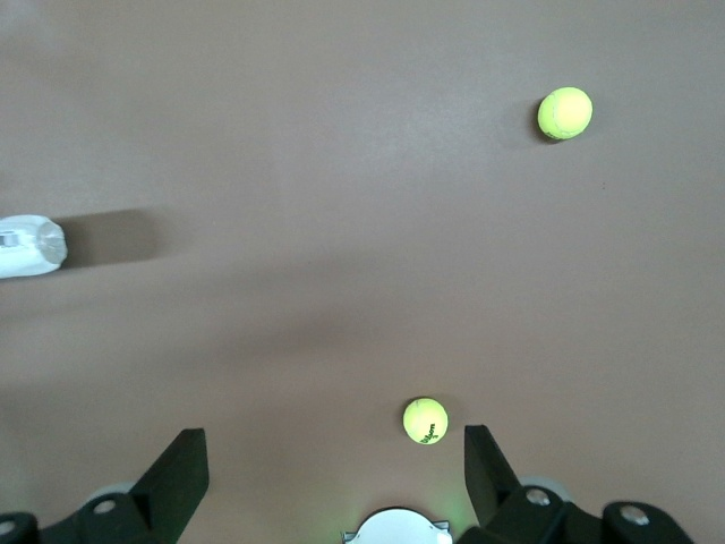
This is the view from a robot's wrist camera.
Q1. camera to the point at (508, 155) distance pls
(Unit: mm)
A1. About 625mm

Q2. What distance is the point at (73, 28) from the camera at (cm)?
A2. About 59.5cm

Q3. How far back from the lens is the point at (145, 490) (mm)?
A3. About 114mm

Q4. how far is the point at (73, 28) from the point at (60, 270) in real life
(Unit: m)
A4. About 0.345m

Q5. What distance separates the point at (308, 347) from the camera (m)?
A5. About 0.689m

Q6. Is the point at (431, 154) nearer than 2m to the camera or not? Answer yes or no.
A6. Yes

